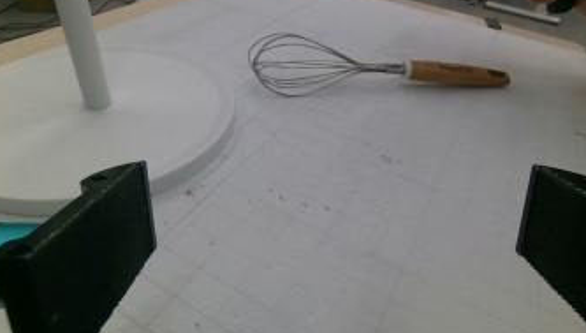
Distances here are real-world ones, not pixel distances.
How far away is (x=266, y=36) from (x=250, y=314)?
34.4cm

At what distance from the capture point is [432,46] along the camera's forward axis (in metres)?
0.47

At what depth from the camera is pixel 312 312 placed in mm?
193

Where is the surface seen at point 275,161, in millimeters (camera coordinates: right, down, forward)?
(-13, -4, 278)

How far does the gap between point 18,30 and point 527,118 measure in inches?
84.61

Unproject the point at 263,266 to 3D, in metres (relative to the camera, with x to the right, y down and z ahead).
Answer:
(-0.016, 0.055, 0.211)

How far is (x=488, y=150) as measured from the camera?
312 mm

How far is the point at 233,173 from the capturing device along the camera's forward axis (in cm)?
26.4

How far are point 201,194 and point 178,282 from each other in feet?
0.21

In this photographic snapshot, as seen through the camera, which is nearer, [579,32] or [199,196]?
[199,196]

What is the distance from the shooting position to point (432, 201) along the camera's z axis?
26.1 cm

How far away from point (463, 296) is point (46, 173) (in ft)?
0.83

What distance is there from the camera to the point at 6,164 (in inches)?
9.36

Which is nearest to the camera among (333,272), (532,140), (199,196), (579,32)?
(333,272)

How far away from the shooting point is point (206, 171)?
0.26m

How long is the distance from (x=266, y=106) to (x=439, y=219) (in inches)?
6.63

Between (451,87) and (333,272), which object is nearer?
(333,272)

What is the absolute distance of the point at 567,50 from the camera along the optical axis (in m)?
0.51

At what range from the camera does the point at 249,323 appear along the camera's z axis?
0.19 m

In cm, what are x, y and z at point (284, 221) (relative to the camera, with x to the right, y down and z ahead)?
(-0.5, 3.3, 23.6)

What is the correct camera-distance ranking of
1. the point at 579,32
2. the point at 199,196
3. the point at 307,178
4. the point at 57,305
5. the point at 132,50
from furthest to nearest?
the point at 579,32 > the point at 132,50 > the point at 307,178 > the point at 199,196 > the point at 57,305

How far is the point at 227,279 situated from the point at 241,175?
0.08m

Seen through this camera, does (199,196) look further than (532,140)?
No
